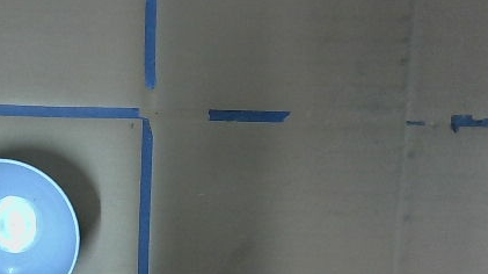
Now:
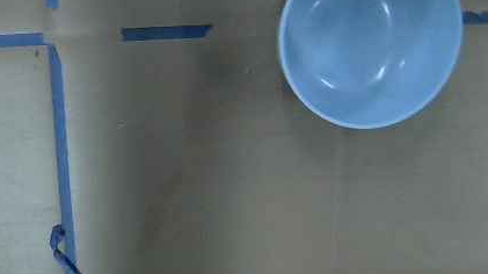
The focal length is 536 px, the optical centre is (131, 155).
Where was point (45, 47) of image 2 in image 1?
[140, 120]
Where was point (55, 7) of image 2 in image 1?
[152, 87]
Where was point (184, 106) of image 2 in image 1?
[259, 182]
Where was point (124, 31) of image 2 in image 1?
[211, 112]
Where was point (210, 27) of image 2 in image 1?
[288, 114]
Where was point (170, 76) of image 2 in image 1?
[249, 154]
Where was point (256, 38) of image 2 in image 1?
[328, 127]
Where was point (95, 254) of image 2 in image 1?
out of view
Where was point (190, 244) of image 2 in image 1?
out of view
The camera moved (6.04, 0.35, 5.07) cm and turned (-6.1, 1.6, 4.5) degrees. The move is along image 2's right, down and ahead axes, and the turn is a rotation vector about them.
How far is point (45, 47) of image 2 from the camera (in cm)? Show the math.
Match in image 1: (140, 120)
Lens distortion: small
Without the rotation = (140, 120) rotated by (6.1, -1.6, -4.5) degrees = (120, 62)
Disparity in x = 120 − 45 = 75 px
Pixels from centre = 120 − 131 = -11 px
Depth = (focal length × move right − pixels from centre × move ahead) / disparity = (536 × 6.04 − (-11) × 5.07) / 75 = (3237.44 − (-55.77)) / 75 = 3293.21 / 75 = 43.9 cm
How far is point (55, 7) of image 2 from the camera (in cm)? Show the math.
Match in image 1: (152, 87)
Lens distortion: small
Without the rotation = (152, 87) rotated by (6.1, -1.6, -4.5) degrees = (130, 27)
Disparity in x = 130 − 55 = 75 px
Pixels from centre = 130 − 131 = -1 px
Depth = (focal length × move right − pixels from centre × move ahead) / disparity = (536 × 6.04 − (-1) × 5.07) / 75 = (3237.44 − (-5.07)) / 75 = 3242.51 / 75 = 43.2 cm
